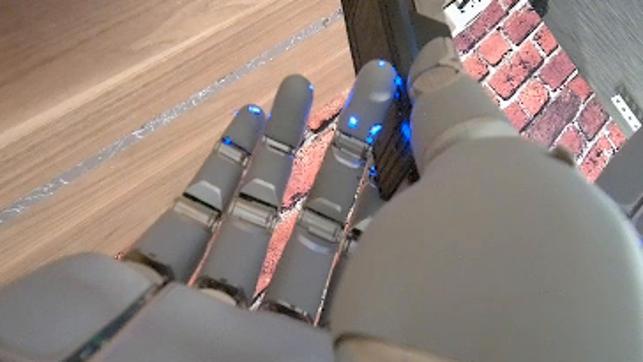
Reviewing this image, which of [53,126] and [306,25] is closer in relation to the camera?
[53,126]

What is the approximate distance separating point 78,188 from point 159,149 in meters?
0.081

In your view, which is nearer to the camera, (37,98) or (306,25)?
(37,98)

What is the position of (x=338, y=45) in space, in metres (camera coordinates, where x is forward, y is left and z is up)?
(0.532, -0.021, 0.162)

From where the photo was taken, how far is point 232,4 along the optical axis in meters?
0.299

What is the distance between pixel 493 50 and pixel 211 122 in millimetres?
773

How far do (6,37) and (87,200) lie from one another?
19.8 centimetres

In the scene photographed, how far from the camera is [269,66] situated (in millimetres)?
427

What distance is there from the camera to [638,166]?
171 millimetres

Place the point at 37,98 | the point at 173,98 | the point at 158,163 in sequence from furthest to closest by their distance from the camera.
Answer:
the point at 158,163 > the point at 173,98 > the point at 37,98

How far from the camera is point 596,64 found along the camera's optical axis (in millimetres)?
1852

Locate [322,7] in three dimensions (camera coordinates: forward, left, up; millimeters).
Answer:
(416, 0, 161)

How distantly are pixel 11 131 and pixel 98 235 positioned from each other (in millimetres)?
233

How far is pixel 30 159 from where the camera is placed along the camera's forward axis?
26.2 centimetres

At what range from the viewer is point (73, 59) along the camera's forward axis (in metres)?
0.227

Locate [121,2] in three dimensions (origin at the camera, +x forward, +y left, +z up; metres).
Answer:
(0.223, 0.110, 0.089)

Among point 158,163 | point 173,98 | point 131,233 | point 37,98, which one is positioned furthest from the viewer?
point 131,233

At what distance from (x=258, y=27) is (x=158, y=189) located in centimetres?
22.5

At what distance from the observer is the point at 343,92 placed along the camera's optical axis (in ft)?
2.504

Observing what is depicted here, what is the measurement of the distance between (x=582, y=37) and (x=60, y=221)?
7.035 feet

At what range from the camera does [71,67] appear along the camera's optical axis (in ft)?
0.758

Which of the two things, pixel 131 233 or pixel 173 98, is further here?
pixel 131 233

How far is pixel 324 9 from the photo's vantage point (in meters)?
0.422
